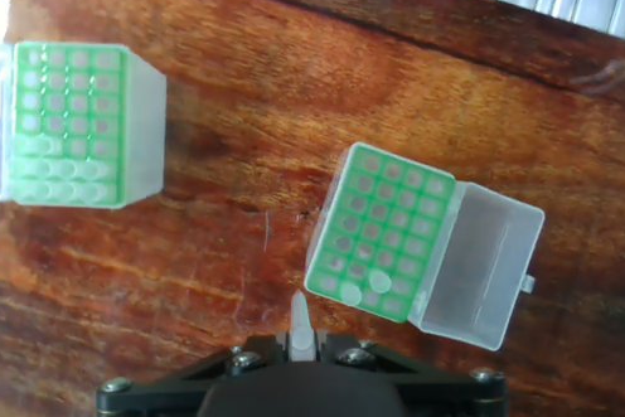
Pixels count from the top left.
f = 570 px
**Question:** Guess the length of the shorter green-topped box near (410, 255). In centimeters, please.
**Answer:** 18.6 cm

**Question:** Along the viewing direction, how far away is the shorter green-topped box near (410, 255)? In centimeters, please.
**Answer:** 44.7 cm

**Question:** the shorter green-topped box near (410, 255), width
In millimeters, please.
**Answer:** 122 mm

